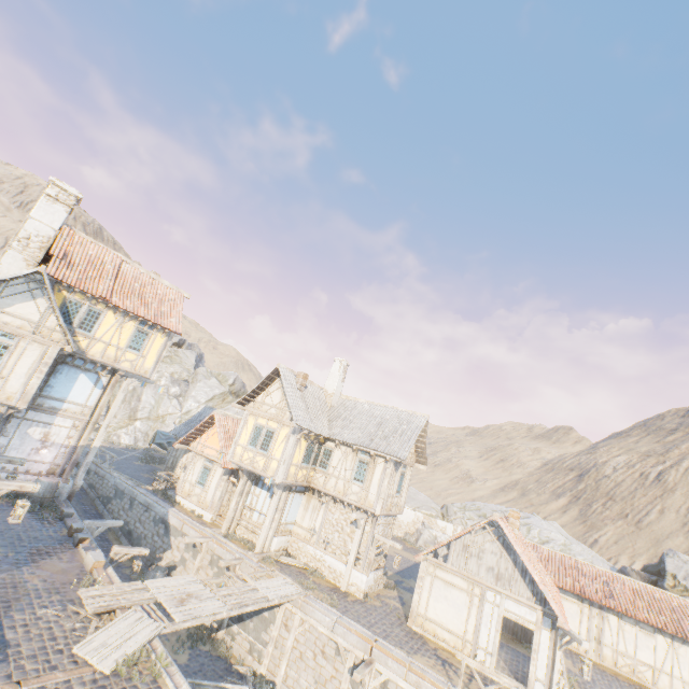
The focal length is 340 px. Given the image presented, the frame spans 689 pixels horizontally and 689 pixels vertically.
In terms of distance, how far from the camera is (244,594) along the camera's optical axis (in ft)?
44.1

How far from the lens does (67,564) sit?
12.1m

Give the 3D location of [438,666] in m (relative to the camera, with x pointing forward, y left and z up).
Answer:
(13.41, -3.67, -12.55)

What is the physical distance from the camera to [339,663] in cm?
1363

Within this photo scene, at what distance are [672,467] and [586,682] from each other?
58972 millimetres

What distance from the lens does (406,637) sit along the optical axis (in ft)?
48.8

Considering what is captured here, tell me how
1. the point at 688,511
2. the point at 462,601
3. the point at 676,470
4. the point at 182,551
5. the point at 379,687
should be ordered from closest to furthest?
the point at 379,687 → the point at 462,601 → the point at 182,551 → the point at 688,511 → the point at 676,470

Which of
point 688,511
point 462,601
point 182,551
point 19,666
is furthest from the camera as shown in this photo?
point 688,511

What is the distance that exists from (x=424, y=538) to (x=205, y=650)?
23.6 meters

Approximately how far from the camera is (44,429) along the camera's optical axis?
55.3 feet

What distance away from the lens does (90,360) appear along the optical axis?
17.7 meters

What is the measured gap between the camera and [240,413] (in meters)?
49.7

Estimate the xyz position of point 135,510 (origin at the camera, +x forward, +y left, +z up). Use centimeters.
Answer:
(2184, 1328, -1055)

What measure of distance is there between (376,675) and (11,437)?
738 inches

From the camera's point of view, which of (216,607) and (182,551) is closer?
(216,607)

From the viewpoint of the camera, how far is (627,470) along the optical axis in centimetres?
6200

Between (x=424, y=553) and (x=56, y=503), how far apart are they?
57.6 ft

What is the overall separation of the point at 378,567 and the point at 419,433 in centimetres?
787

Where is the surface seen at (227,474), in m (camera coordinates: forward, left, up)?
(22.14, 7.51, -8.34)

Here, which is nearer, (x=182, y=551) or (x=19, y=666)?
(x=19, y=666)

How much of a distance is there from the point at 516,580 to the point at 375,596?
289 inches

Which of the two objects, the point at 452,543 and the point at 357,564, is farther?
the point at 357,564

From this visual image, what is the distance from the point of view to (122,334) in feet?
61.1
